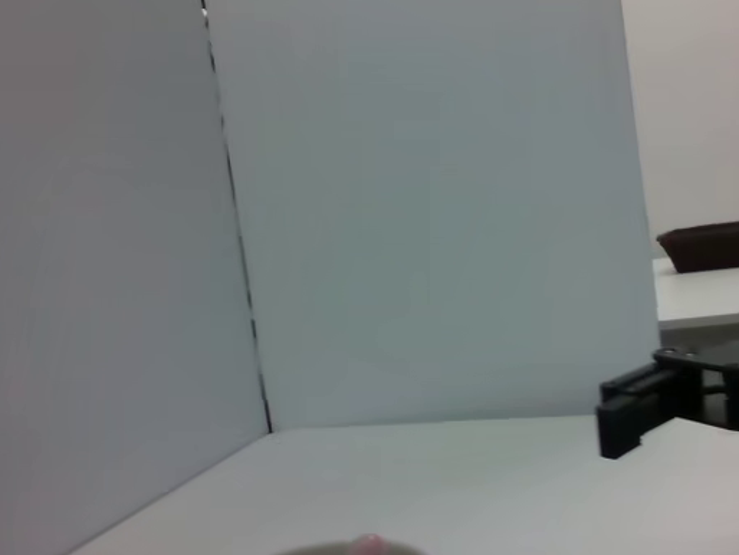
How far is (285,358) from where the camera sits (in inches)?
36.68

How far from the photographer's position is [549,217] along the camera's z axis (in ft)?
2.640

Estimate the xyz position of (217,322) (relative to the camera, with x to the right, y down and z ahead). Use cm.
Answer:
(-15.0, 4.5, 86.1)

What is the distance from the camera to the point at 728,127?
2.966m

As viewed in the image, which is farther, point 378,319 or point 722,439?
point 378,319

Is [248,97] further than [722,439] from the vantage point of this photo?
Yes

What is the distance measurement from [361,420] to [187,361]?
20.2cm

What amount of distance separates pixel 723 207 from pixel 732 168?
0.427 ft

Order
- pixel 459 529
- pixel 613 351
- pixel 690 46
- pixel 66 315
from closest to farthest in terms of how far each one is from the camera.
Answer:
pixel 459 529 < pixel 66 315 < pixel 613 351 < pixel 690 46

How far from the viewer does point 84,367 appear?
2.210 feet

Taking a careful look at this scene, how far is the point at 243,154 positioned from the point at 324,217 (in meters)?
0.113

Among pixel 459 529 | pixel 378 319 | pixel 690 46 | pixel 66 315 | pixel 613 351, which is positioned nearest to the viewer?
pixel 459 529

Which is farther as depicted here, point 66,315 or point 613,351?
point 613,351

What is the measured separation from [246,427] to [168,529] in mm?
238

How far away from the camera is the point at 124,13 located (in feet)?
2.518

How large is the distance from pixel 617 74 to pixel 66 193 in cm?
46.9

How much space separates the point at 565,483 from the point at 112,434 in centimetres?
35.3

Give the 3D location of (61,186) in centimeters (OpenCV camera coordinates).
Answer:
(-23.7, -7.0, 67.0)

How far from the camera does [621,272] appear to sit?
78.7 cm

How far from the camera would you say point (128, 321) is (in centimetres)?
73.1

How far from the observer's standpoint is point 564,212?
0.799 meters

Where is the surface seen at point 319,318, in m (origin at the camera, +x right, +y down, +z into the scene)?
(-0.052, 0.043, 0.909)

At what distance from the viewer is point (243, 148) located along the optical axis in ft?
3.011
